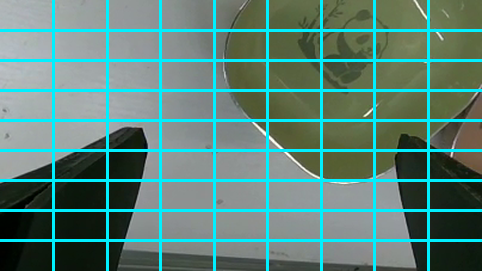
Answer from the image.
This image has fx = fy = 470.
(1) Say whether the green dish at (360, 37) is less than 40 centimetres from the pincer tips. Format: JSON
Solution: {"estimate": true}
